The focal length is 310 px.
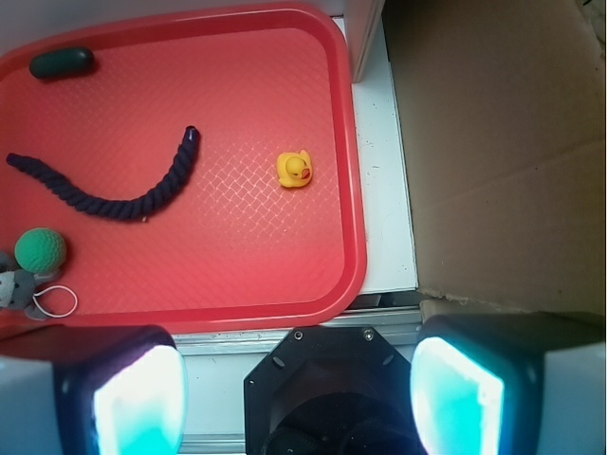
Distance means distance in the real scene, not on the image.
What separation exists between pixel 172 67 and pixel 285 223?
0.670 ft

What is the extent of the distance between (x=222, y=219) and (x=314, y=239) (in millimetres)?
93

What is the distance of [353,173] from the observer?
0.310 m

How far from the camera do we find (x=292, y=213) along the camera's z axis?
311 mm

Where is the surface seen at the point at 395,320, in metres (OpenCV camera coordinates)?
(0.107, 0.089, 0.311)

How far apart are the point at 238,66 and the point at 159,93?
0.087 meters

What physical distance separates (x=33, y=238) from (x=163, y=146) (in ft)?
0.514

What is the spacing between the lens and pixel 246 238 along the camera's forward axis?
1.015 feet

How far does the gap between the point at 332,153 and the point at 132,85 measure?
223mm

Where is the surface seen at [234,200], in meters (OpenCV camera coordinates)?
(-0.053, -0.031, 0.312)

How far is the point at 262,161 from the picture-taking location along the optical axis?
0.314m

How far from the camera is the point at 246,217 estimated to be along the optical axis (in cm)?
31.1

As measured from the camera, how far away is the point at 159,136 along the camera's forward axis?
0.317 metres

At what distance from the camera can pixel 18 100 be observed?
0.325m

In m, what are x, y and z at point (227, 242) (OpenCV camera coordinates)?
(-0.061, 0.010, 0.310)

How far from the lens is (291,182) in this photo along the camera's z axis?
0.305 meters

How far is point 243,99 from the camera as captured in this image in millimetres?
319

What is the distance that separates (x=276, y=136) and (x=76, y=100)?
0.223m
